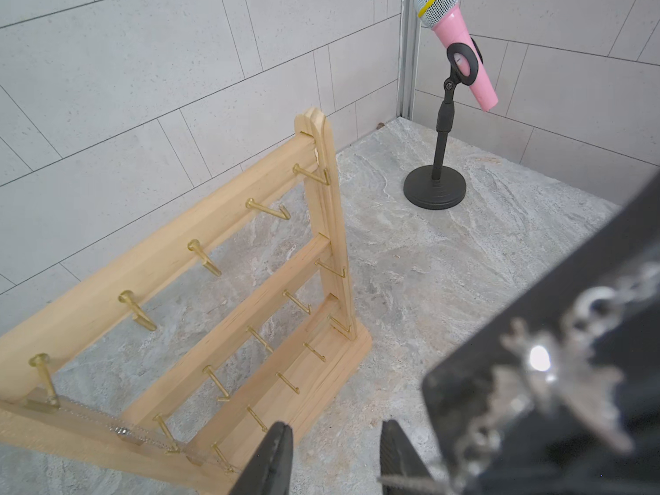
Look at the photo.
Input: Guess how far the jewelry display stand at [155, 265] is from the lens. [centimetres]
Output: 15.6
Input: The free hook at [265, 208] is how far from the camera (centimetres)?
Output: 18.5
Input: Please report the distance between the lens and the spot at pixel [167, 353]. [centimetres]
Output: 41.3
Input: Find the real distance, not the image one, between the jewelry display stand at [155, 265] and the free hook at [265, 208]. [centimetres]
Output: 6.7
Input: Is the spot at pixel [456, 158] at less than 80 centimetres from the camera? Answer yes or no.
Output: yes
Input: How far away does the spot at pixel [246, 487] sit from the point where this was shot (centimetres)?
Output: 6.4
